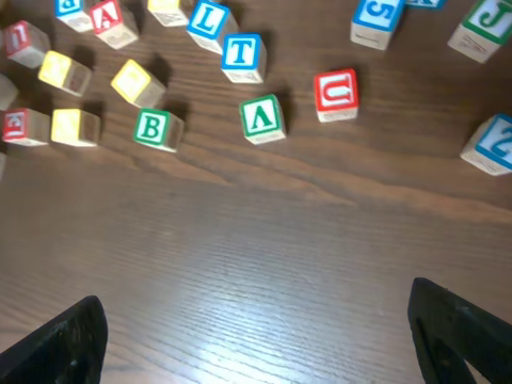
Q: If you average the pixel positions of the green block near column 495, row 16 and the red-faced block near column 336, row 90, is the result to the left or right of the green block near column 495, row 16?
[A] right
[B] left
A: B
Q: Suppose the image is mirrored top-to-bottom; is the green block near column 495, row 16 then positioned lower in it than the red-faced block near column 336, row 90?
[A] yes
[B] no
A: A
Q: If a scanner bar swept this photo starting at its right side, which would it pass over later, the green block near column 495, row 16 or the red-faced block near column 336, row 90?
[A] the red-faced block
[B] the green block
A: A
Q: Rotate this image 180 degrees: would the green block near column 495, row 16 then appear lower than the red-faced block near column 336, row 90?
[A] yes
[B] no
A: A
